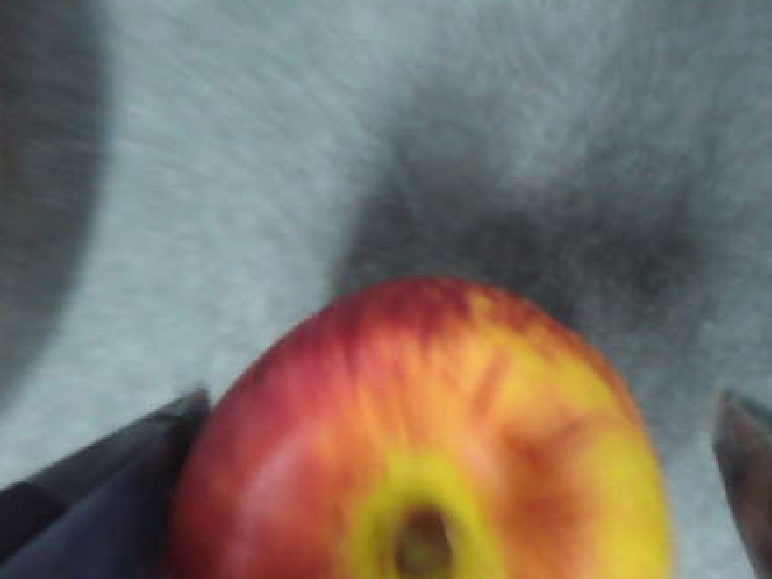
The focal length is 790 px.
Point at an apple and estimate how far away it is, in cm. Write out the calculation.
Position in the image: (430, 458)
Edge pixels: (181, 479), (660, 479)
Span in pixels = 660 - 181 = 479 px
Real span ≈ 6.2 cm
Distance = focal length * real span / span in pixels = 790 * 6.2 / 479 = 10.2 cm
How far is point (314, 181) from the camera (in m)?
0.162
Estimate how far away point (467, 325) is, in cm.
10.3
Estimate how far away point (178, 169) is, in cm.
16.4
